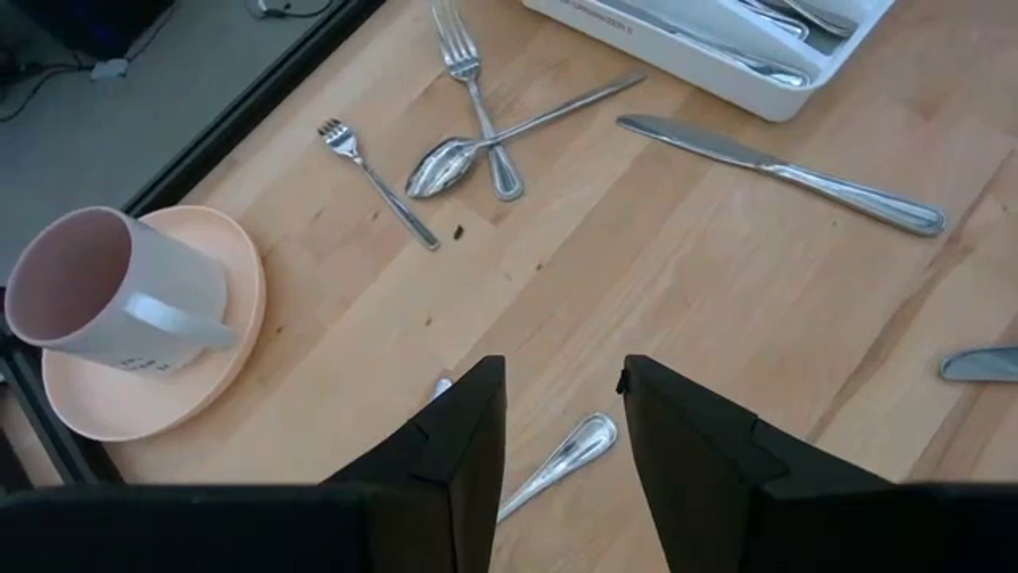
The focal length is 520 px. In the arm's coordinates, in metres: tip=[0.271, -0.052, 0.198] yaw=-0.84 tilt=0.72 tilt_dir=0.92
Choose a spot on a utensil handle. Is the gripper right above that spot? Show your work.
Utensil handle: pixel (916, 217)
Spot straight below the gripper: (591, 447)
Offset right in the image ~ 0.206 m
Offset up in the image ~ 0.132 m
Image right, in the arm's axes = (cos(yaw), sin(yaw)) = (cos(-0.84), sin(-0.84)) = (0.667, -0.745)
Image up, in the arm's axes = (-sin(yaw), cos(yaw)) = (0.745, 0.667)
Move = offset right * image right + offset up * image up = 0.206 * (0.667, -0.745) + 0.132 * (0.745, 0.667) = (0.236, -0.065) m
Goal = tip + move = (0.271, -0.052) + (0.236, -0.065) = (0.507, -0.117) m
Distance to move = sqrt(0.236**2 + (-0.065)**2) = 0.245 m
Lined up (within 0.02 m)? 0.245 >= 0.02, so no
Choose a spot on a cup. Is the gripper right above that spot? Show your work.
Cup: pixel (115, 301)
Spot straight below the gripper: (591, 447)
Offset right in the image ~ -0.276 m
Offset up in the image ~ 0.082 m
Image right, in the arm's axes = (cos(yaw), sin(yaw)) = (cos(-0.84), sin(-0.84)) = (0.667, -0.745)
Image up, in the arm's axes = (-sin(yaw), cos(yaw)) = (0.745, 0.667)
Move = offset right * image right + offset up * image up = -0.276 * (0.667, -0.745) + 0.082 * (0.745, 0.667) = (-0.123, 0.260) m
Goal = tip + move = (0.271, -0.052) + (-0.123, 0.260) = (0.148, 0.208) m
Distance to move = sqrt((-0.123)**2 + 0.260**2) = 0.288 m
Lined up (within 0.02 m)? 0.288 >= 0.02, so no
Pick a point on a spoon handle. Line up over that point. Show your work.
Spoon handle: pixel (630, 78)
Spot straight below the gripper: (591, 447)
Offset right in the image ~ 0.045 m
Offset up in the image ~ 0.272 m
Image right, in the arm's axes = (cos(yaw), sin(yaw)) = (cos(-0.84), sin(-0.84)) = (0.667, -0.745)
Image up, in the arm's axes = (-sin(yaw), cos(yaw)) = (0.745, 0.667)
Move = offset right * image right + offset up * image up = 0.045 * (0.667, -0.745) + 0.272 * (0.745, 0.667) = (0.233, 0.148) m
Goal = tip + move = (0.271, -0.052) + (0.233, 0.148) = (0.504, 0.096) m
Distance to move = sqrt(0.233**2 + 0.148**2) = 0.276 m
Lined up to begin with (within 0.02 m)? 0.276 >= 0.02, so no
